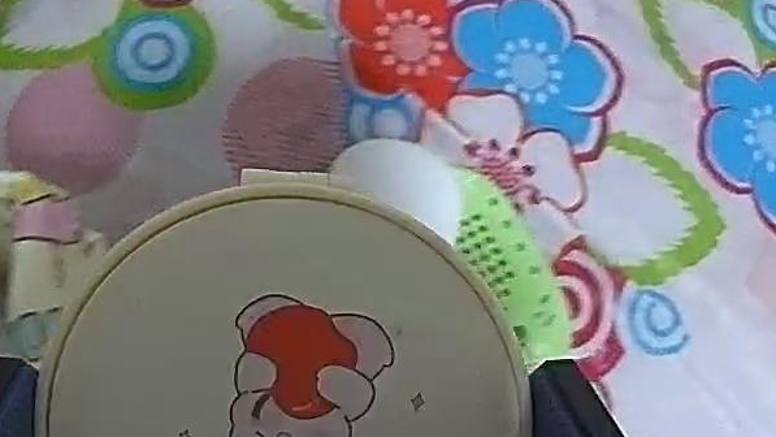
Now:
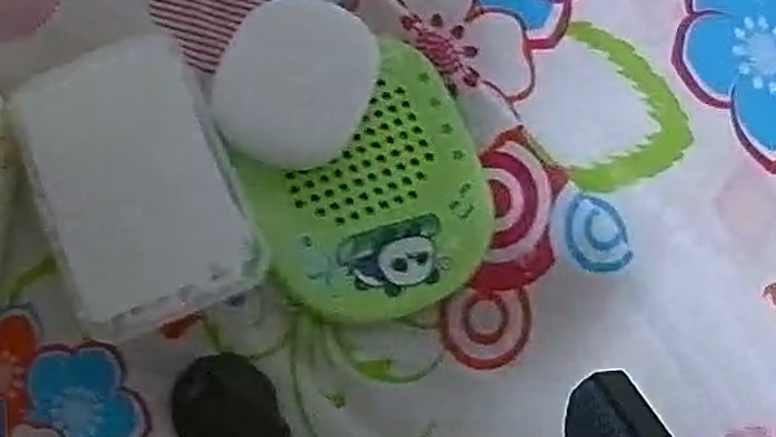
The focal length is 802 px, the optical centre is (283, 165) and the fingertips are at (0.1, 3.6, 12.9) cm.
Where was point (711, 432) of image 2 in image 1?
out of view
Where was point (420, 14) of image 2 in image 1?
[479, 141]
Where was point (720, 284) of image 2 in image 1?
[761, 349]
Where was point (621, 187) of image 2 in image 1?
[670, 278]
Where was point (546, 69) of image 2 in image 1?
[594, 179]
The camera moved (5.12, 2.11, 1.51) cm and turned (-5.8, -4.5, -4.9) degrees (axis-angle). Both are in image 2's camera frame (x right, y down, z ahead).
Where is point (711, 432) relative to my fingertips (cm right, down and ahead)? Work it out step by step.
Same point in image 1: out of view, so can't triangulate
Depth by eye: about 22.4 cm
Right of the camera: about 14.0 cm
Down from the camera: about 8.7 cm
From the fingertips = (right, down, depth) - fingertips = (14.0, 8.7, 22.4) - (0.1, 3.6, 12.9) = (13.9, 5.1, 9.5) cm
Is that point where the fingertips would close? no
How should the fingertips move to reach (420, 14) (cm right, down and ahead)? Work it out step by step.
Same point in image 1: (479, 141)
Lens distortion: small
Without the rotation = (479, 141) rotated by (5.8, 4.5, 4.9) degrees = (554, 78)
Disparity in x = 554 - 420 = 134 px
Pixels from centre = 554 - 283 = 271 px
Depth = (focal length * move right - pixels from centre * move ahead) / disparity = (802 * 5.12 - 271 * 1.51) / 134 = (4106.24 - 409.21) / 134 = 3697.03 / 134 = 27.6 cm
Right of the camera = (x - centre x) * depth / focal length = (420 - 283) * 27.6 / 802 = 4.7 cm
Down from the camera = (y - centre y) * depth / focal length = (14 - 165) * 27.6 / 802 = -5.2 cm
From the fingertips = (right, down, depth) - fingertips = (4.7, -5.2, 27.6) - (0.1, 3.6, 12.9) = (4.6, -8.8, 14.7) cm
Is that point where the fingertips would close? no
